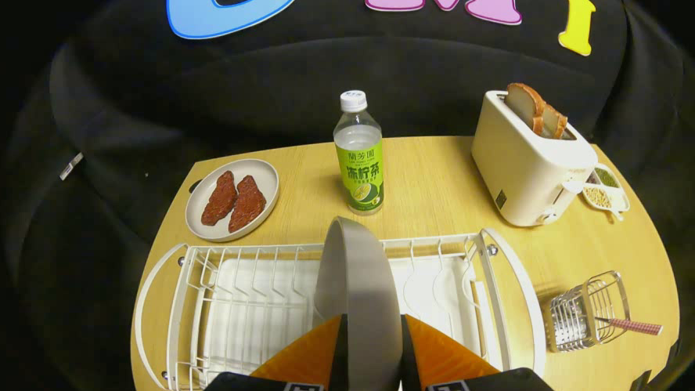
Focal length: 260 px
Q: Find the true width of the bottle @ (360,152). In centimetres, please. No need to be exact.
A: about 6 centimetres
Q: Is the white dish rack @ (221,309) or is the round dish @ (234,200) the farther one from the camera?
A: the round dish
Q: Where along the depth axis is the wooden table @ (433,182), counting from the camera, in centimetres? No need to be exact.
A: about 44 centimetres
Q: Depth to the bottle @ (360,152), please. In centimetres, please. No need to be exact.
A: about 29 centimetres
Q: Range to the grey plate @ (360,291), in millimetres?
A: about 117 millimetres
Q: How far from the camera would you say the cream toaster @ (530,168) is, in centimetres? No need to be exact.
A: about 29 centimetres
